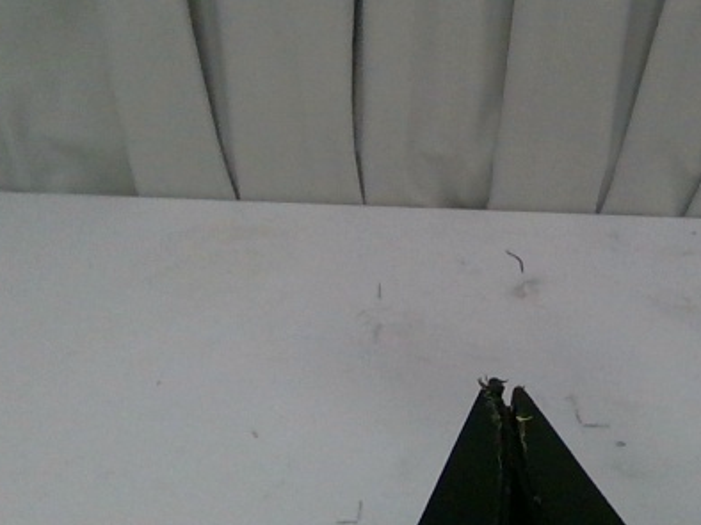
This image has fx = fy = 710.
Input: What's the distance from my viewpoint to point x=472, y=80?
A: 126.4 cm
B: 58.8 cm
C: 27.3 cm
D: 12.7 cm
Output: B
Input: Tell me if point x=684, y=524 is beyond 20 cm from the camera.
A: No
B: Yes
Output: B
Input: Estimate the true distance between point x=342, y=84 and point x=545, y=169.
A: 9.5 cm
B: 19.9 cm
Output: B
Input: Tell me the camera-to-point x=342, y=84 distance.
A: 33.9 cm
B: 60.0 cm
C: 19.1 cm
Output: B
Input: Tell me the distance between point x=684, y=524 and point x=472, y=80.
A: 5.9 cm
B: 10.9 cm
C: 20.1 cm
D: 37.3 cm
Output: D
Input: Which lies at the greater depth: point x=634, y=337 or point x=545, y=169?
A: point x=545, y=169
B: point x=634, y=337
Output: A
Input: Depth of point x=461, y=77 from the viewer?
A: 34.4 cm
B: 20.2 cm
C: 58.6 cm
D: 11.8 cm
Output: C
